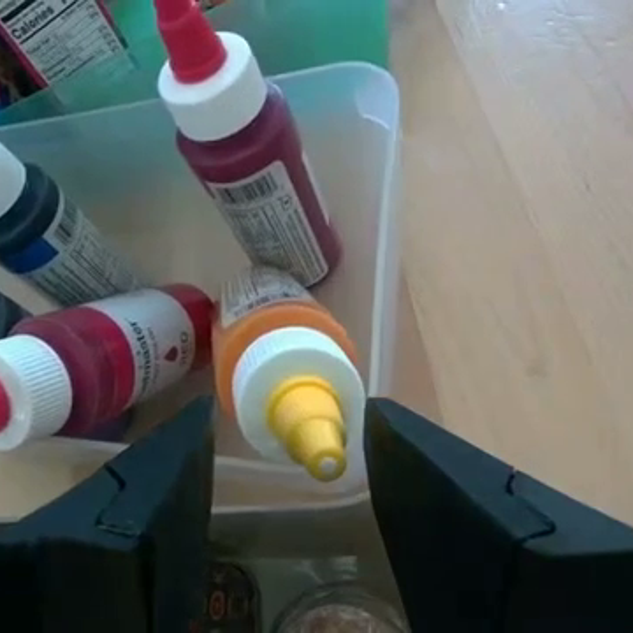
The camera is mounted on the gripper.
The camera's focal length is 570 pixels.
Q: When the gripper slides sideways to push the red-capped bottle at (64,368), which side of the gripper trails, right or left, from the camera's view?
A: right
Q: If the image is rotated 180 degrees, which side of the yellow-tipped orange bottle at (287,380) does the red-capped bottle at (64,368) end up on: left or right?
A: right
